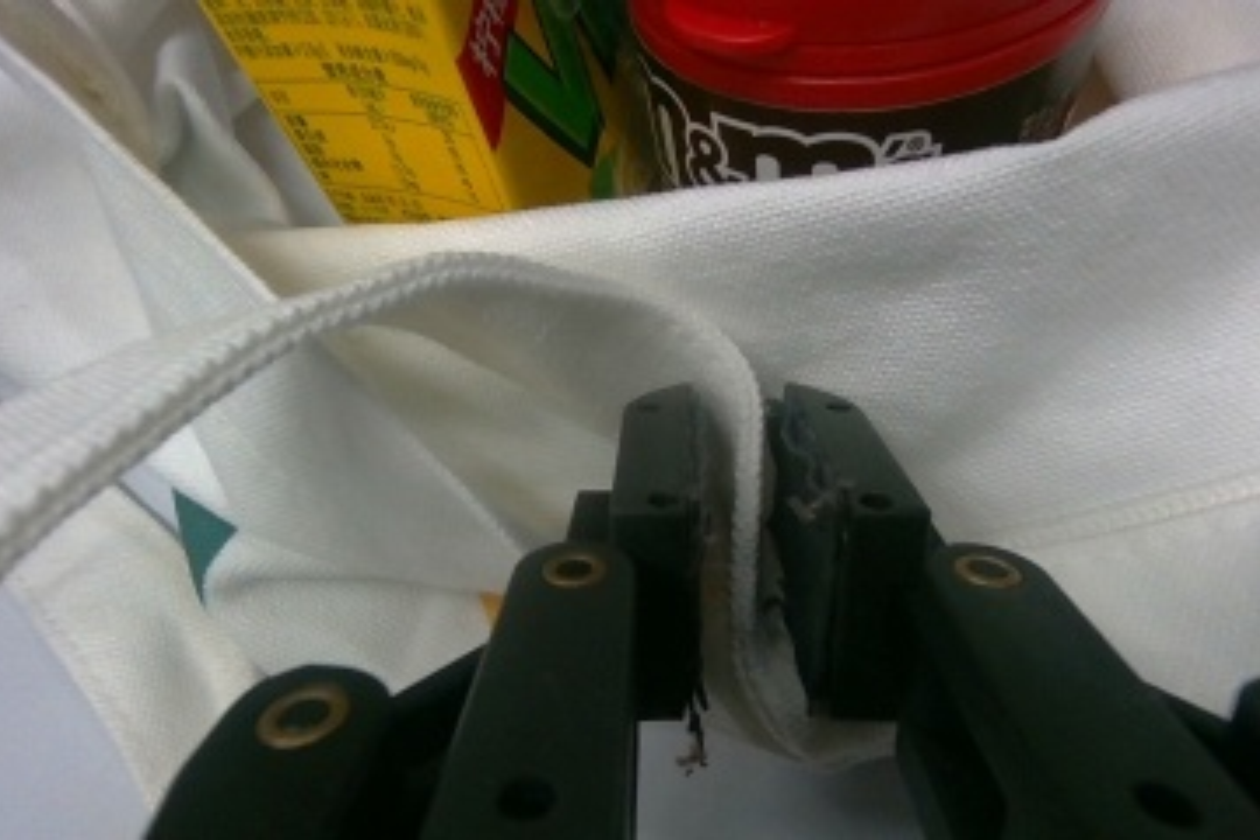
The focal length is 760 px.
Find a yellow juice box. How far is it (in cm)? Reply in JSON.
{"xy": [435, 96], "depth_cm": 10.1}
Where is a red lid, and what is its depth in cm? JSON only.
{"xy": [789, 54], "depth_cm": 8.6}
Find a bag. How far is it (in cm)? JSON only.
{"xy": [1090, 306], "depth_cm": 10.5}
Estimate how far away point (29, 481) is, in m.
0.047
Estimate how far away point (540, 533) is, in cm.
11.0
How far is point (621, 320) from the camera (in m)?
0.090
